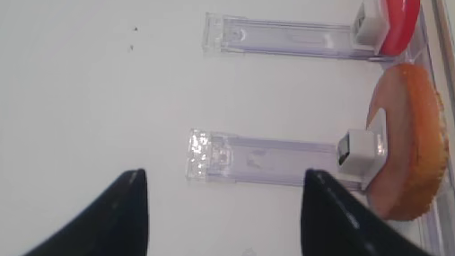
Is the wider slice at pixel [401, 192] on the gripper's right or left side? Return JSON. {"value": "right"}
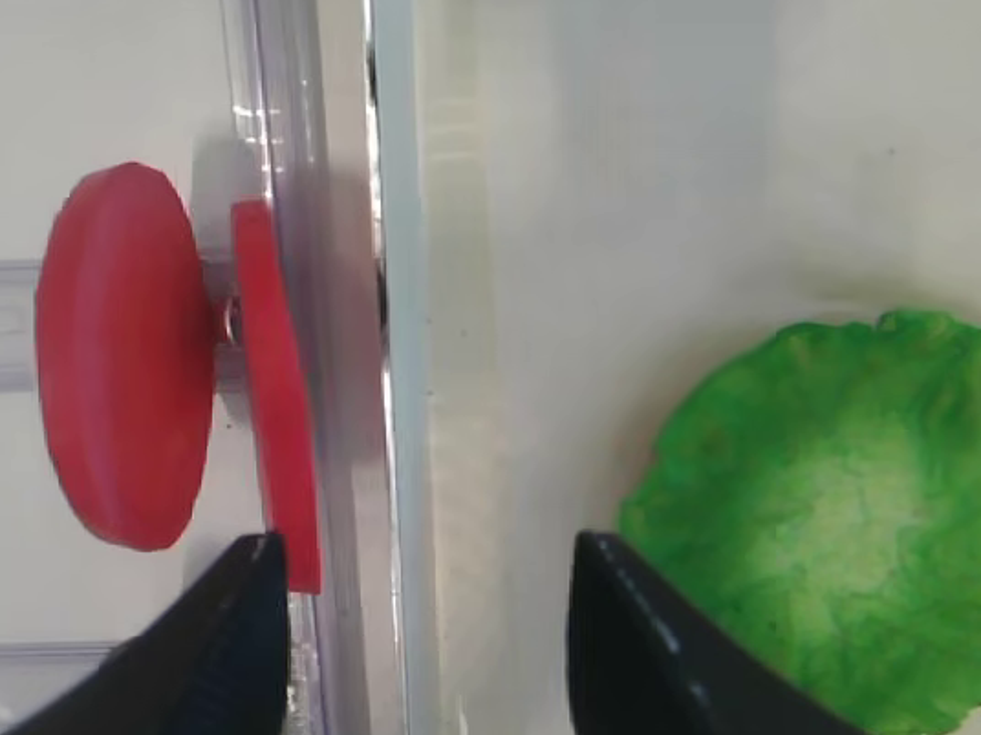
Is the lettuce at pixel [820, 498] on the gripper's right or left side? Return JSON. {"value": "right"}
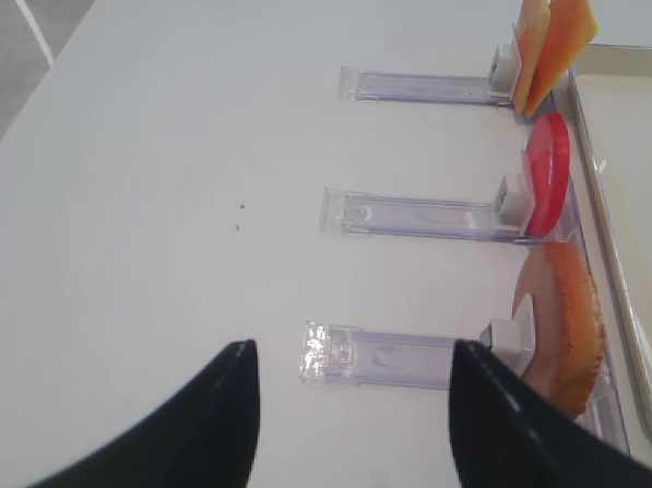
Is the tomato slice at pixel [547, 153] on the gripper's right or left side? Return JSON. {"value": "right"}
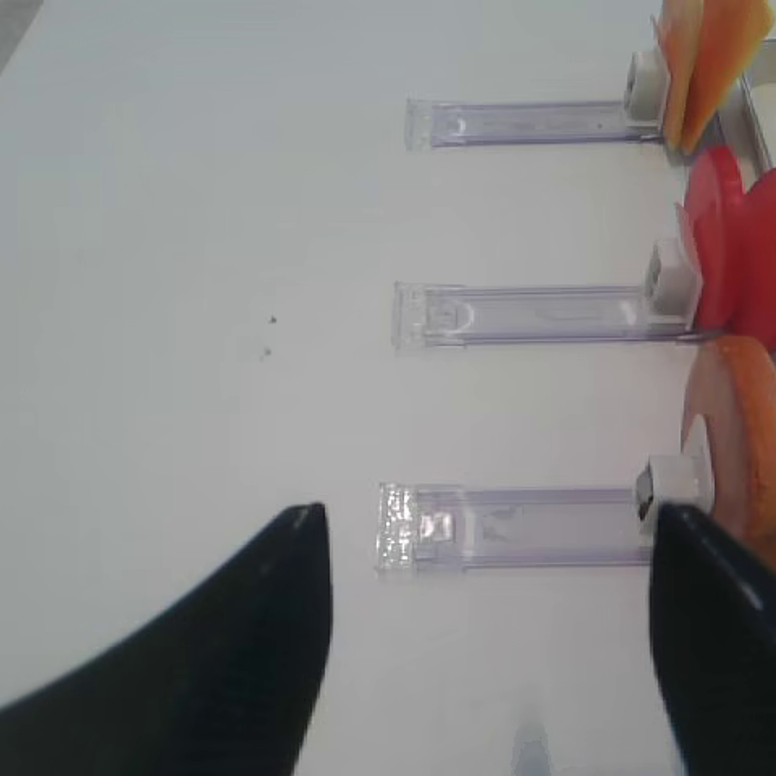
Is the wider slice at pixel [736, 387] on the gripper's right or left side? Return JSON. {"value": "right"}
